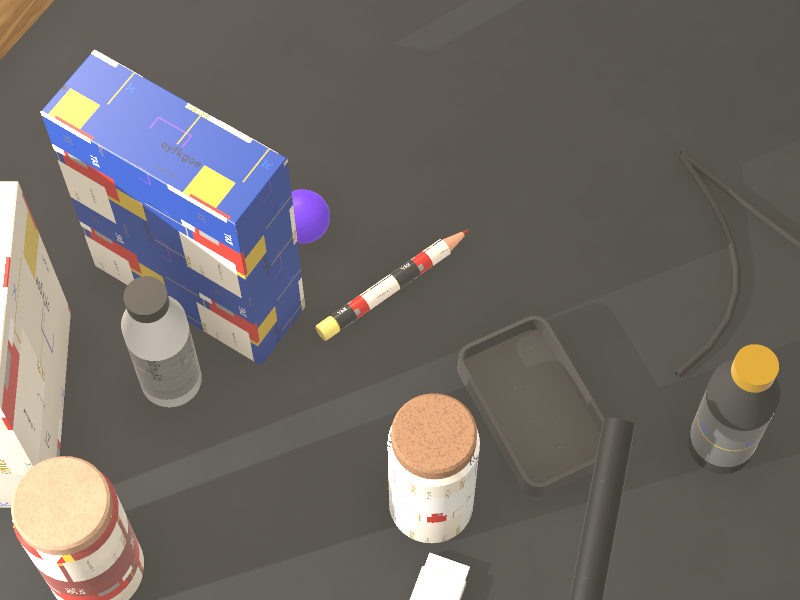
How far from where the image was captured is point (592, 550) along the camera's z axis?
1.12 meters

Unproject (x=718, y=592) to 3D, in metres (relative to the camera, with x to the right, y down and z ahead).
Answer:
(0.229, 0.211, 1.222)

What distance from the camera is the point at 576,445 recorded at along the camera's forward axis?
1269 mm

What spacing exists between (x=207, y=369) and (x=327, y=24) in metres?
0.33

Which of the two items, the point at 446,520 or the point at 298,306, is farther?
the point at 298,306

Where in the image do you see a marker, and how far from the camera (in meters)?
(388, 286), 1.315 meters

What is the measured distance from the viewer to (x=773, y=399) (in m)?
1.17

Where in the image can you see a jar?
[76, 531]

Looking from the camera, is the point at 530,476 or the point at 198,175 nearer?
the point at 198,175

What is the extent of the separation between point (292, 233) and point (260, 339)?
3.96 inches

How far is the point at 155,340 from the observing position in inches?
46.76

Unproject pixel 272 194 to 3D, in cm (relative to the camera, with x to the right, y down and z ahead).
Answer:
(-8.5, -7.0, 113.0)

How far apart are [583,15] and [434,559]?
1.637 feet

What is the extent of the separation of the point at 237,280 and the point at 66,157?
14.6 centimetres

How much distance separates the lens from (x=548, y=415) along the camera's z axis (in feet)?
4.20

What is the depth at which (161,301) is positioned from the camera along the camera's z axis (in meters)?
1.16

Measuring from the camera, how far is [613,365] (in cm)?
130.1

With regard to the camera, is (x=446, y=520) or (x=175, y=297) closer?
(x=446, y=520)

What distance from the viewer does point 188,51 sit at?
1428 mm
